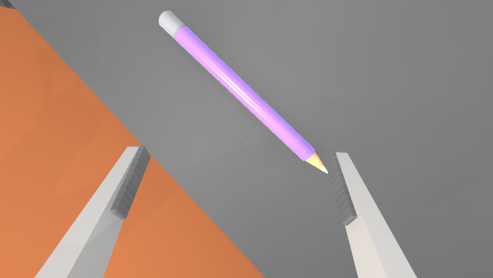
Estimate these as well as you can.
left/right distance from the fingertips to the surface at (41, 2)
left: 12.6 cm

Along the approach axis only, how far from the fingertips to the pen located at (239, 88)?
approximately 3.1 cm

Which way to the surface at (383, 123) from the tool tip, left or right?
right

